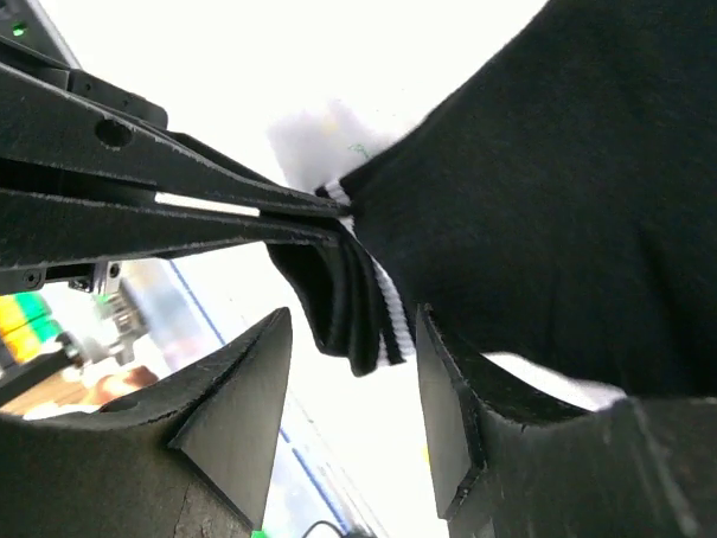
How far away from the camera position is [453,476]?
80 mm

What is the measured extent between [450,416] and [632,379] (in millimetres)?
58

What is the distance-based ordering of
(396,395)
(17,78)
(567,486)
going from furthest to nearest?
(396,395) > (17,78) > (567,486)

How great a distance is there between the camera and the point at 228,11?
18.4 cm

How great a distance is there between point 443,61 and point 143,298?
620mm

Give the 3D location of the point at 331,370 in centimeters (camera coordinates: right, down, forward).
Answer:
(-1.6, 5.8, 27.0)

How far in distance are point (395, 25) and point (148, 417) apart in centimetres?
11.3

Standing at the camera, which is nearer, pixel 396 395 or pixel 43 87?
pixel 43 87

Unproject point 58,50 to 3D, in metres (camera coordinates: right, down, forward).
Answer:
(-0.253, -0.184, 0.391)

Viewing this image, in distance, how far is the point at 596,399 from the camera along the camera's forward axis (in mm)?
125

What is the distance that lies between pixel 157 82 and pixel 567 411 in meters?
0.29

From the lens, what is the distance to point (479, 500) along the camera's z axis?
0.07 meters

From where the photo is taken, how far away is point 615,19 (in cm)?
8.5

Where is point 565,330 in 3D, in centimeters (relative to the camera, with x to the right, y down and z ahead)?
(5.4, 1.6, 12.0)

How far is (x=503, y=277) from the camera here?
0.418 feet

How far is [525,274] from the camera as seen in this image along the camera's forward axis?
0.399 feet

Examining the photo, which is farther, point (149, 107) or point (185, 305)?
point (185, 305)

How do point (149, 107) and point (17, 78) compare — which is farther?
point (149, 107)

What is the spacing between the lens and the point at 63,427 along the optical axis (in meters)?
0.04

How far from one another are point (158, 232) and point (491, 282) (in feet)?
0.32

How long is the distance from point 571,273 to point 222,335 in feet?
1.16

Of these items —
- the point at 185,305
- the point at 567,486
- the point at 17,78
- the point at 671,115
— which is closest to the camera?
the point at 567,486

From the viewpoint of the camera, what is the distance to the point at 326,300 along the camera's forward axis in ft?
0.59
